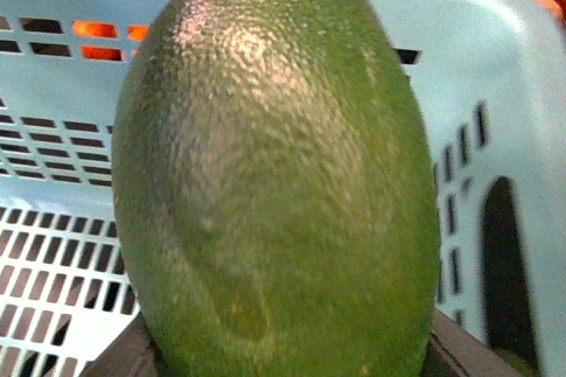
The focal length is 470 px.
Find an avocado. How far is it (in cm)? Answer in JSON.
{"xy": [272, 209], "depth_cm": 6.5}
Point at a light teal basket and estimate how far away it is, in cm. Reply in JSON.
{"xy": [552, 140], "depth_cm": 15.8}
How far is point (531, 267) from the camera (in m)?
0.148
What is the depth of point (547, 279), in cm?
13.9
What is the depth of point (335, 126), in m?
0.065
